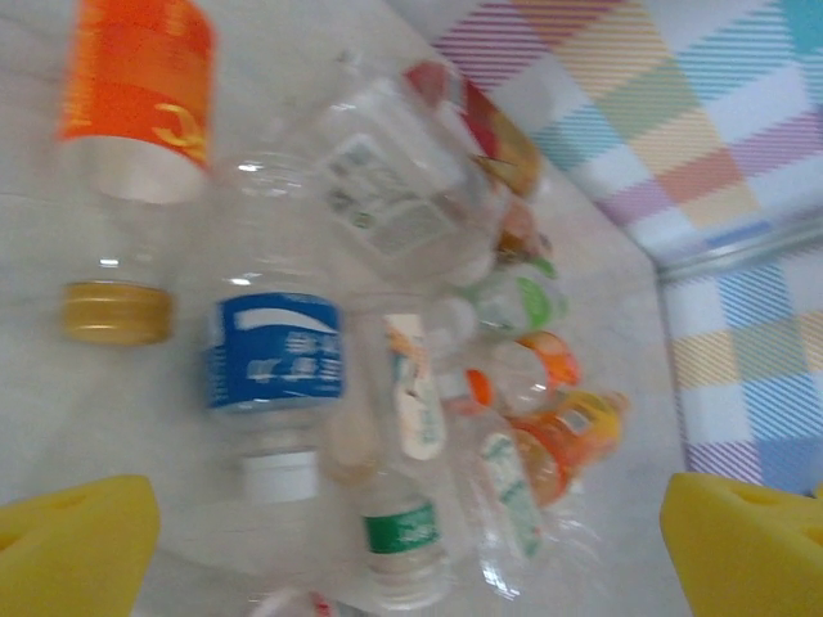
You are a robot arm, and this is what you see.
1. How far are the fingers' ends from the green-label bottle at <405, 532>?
I estimate 18.1 centimeters.
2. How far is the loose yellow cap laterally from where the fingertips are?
About 10.7 centimeters left.
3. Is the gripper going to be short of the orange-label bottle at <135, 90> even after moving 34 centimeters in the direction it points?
no
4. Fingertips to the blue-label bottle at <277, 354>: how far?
The fingertips are 13.1 centimeters from the blue-label bottle at <277, 354>.
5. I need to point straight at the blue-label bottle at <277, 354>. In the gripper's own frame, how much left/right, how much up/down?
The sideways and vertical offset from the gripper's axis to the blue-label bottle at <277, 354> is 5.4 centimeters left and 3.7 centimeters down.
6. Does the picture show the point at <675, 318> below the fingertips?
No.
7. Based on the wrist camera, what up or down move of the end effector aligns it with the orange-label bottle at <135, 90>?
6.4 centimeters up relative to the gripper axis.
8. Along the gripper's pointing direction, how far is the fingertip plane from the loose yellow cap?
Still 10.1 centimeters.
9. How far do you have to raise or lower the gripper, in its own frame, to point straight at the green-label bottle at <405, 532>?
The up/down offset of the green-label bottle at <405, 532> from the tool axis, in the gripper's frame, is 14.2 centimeters down.
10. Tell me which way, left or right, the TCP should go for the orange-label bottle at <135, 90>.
Left, I think.
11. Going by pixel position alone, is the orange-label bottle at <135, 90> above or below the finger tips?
In the image, the orange-label bottle at <135, 90> is above the finger tips.
